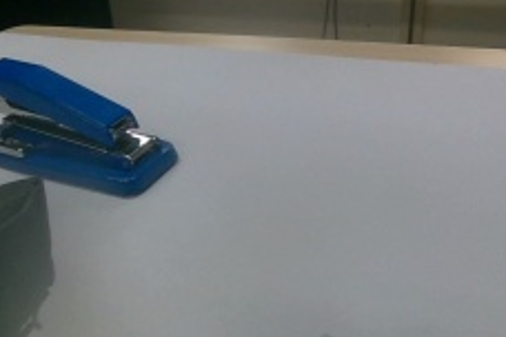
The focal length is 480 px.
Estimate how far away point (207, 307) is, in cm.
19.9
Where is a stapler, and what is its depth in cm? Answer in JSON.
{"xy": [69, 138], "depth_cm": 29.1}
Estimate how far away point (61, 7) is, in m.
1.222
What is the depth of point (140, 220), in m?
0.252
